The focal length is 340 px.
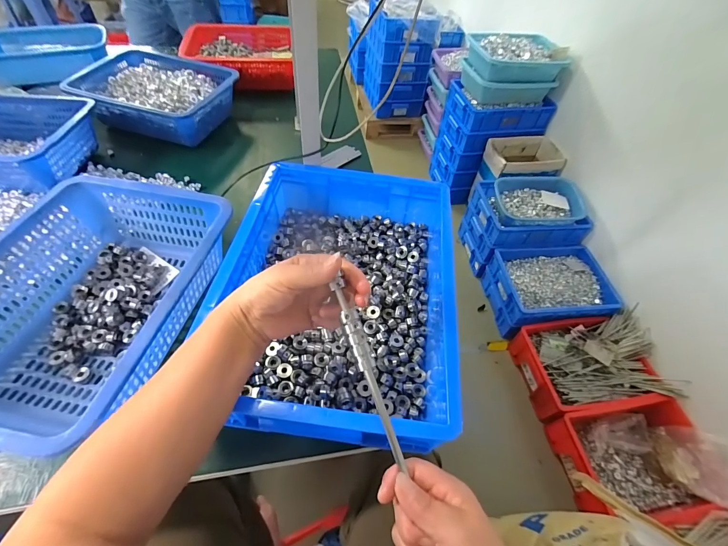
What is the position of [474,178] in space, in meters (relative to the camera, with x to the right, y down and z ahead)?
(0.591, -0.503, 1.821)

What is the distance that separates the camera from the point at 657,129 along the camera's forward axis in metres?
1.240

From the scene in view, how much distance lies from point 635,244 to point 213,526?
1.724 m

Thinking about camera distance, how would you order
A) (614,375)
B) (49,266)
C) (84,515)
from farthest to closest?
(614,375) > (49,266) > (84,515)

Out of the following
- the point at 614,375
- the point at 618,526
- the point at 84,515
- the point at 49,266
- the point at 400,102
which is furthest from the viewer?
the point at 400,102

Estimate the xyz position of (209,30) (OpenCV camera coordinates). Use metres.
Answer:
(-0.442, -0.695, 0.976)

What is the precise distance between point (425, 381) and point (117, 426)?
0.336 meters

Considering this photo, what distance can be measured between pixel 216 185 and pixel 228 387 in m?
0.546

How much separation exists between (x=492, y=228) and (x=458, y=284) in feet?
0.972

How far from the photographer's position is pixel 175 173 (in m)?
0.726

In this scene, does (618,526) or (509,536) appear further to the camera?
(509,536)

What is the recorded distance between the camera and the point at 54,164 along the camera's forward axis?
618mm

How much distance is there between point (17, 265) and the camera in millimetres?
464

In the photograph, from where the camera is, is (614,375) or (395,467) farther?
(614,375)

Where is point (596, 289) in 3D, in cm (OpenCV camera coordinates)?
(98.0, 7.1, 144.0)

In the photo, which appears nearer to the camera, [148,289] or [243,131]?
[148,289]

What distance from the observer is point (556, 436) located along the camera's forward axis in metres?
1.133

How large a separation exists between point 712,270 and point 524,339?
2.061ft

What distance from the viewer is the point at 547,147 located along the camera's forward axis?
5.566ft

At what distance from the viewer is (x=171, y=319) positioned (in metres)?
0.392

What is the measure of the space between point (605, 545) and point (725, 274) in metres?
1.007

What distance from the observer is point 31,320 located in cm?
47.9

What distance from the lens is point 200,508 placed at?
533mm
